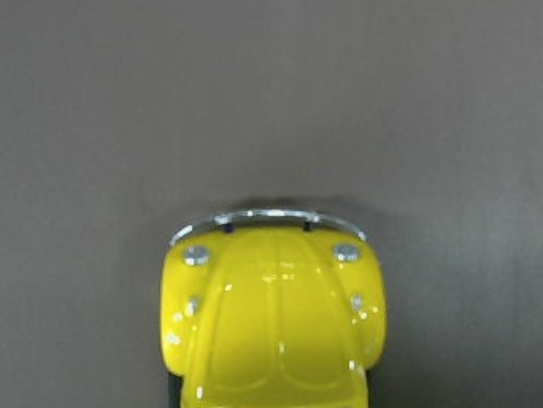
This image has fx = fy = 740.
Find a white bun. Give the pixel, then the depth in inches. No white bun in view, so I can't say.
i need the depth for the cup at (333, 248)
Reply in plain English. I'd need a view that shows the cup, and this one doesn't.
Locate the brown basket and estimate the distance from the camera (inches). I can't find the brown basket in this picture.
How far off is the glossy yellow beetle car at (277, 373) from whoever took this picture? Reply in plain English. Its depth is about 5.5 inches.
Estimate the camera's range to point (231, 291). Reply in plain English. It's about 5.7 inches away.
